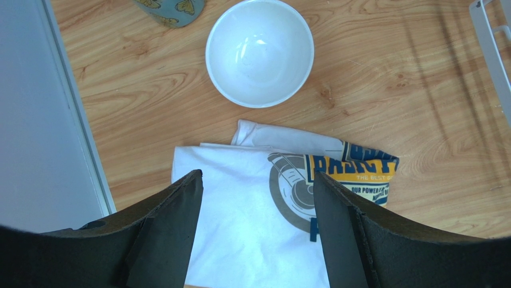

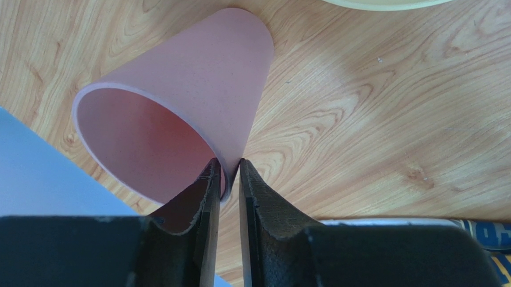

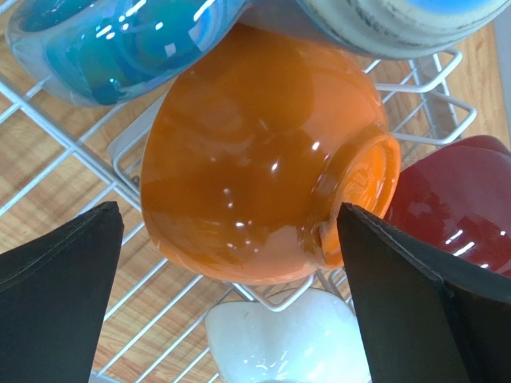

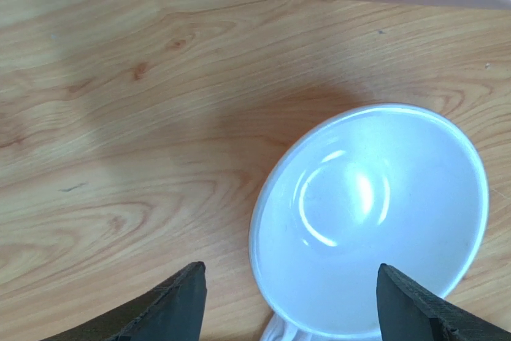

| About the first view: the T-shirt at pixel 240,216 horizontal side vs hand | left |
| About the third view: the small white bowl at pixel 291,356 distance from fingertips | 101 mm |
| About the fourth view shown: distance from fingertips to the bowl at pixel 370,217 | 91 mm |
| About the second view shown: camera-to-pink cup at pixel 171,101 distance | 113 mm |
